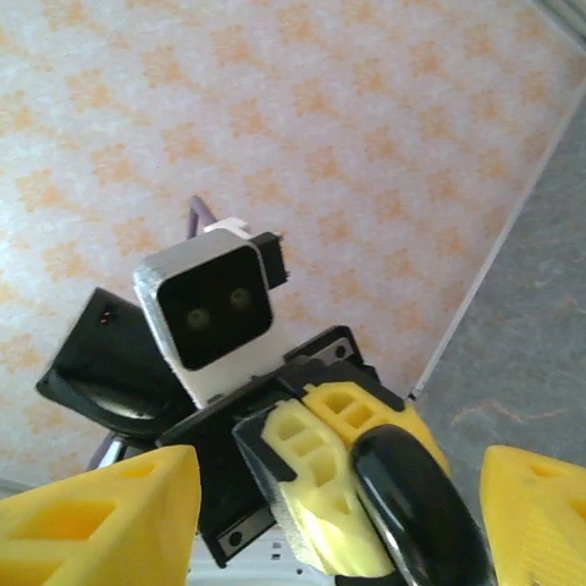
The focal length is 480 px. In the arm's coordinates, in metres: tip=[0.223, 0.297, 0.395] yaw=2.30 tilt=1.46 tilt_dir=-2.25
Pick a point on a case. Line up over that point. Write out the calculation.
Case: pixel (414, 514)
Spot straight below the gripper: right of the image
Error right in the image: about -0.014 m
Error up in the image: about 0.005 m
Image right, in the arm's axes = (cos(yaw), sin(yaw)) = (cos(2.30), sin(2.30)) = (-0.666, 0.746)
Image up, in the arm's axes = (-sin(yaw), cos(yaw)) = (-0.746, -0.666)
Move = error right * image right + error up * image up = -0.014 * (-0.666, 0.746) + 0.005 * (-0.746, -0.666) = (0.006, -0.014) m
Goal = tip + move = (0.223, 0.297) + (0.006, -0.014) = (0.229, 0.283) m
Distance to move = sqrt(0.006^2 + (-0.014)^2) = 0.015 m
Lined up to begin with (within 0.02 m)? 0.015 < 0.02, so yes
